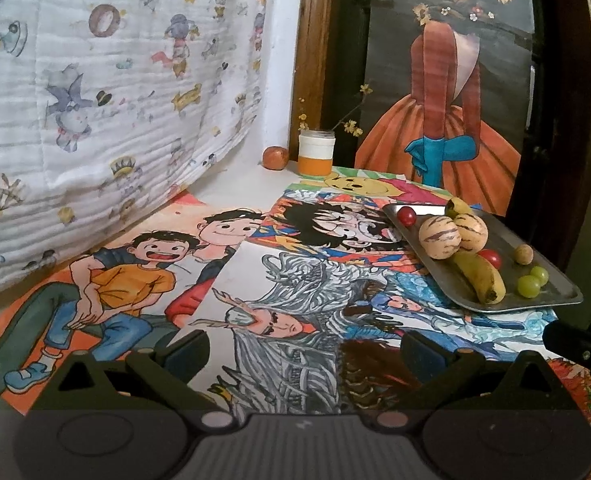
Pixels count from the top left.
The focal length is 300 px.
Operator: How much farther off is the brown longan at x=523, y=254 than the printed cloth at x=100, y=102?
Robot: Around 10.0 centimeters
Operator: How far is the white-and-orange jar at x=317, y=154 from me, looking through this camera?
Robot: Around 64.8 centimeters
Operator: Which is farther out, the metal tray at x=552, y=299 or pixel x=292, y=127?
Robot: Pixel x=292, y=127
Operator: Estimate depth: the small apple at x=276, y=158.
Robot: Around 69.7 centimeters
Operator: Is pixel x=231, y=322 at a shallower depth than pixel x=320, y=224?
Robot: Yes
